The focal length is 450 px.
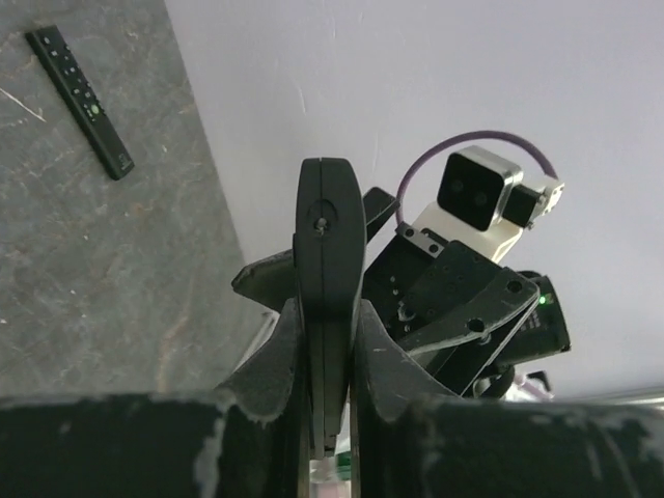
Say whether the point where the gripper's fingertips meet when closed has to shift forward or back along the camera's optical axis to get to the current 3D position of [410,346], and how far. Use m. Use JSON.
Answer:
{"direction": "forward", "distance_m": 0.051}

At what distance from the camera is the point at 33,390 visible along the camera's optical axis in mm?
342

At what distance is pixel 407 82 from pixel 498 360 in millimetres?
526

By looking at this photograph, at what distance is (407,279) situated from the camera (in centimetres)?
28.4

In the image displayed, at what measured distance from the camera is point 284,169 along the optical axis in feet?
2.551

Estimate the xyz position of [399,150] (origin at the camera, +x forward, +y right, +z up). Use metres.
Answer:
(0.746, 0.113, 0.163)

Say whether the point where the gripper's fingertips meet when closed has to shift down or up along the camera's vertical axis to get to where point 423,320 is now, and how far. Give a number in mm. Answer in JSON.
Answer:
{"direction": "down", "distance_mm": 21}

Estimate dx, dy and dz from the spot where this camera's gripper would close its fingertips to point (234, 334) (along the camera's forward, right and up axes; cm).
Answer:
(54.7, -15.0, -11.3)

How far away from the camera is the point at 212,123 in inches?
30.20

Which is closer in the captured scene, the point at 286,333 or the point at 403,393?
the point at 403,393

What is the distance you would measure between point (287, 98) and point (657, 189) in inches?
23.99

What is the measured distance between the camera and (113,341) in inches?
17.18

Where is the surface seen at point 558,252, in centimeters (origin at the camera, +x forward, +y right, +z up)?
(75.8, 38.8, -0.6)

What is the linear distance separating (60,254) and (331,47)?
1.689 ft

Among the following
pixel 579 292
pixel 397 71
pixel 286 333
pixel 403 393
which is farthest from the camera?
pixel 579 292

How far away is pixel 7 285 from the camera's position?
0.339 metres

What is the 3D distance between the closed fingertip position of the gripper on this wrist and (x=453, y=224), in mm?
168

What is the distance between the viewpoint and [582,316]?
0.784 meters

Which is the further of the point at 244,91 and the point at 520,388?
the point at 244,91

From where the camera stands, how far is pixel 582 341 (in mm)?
800

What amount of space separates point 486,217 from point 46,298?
0.349 m

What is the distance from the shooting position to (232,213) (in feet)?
2.659

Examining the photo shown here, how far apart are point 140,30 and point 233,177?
0.266 metres

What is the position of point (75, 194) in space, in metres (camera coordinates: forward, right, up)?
(0.426, -0.244, 0.052)

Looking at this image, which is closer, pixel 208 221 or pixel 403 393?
pixel 403 393

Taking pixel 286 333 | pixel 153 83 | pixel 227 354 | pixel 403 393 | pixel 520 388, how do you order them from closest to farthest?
1. pixel 403 393
2. pixel 286 333
3. pixel 520 388
4. pixel 153 83
5. pixel 227 354

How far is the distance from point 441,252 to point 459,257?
0.011 m
